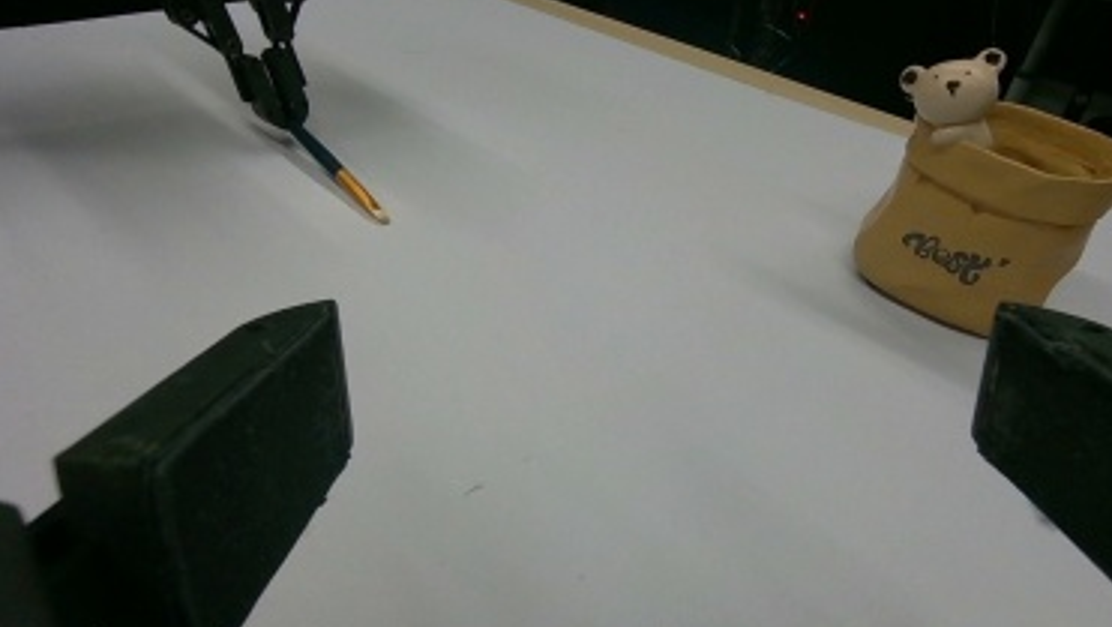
The estimated depth of the tan pot @ (978, 226) from the camera is 10 inches.
From the image, the width of the tan pot @ (978, 226) is estimated at 3 inches.
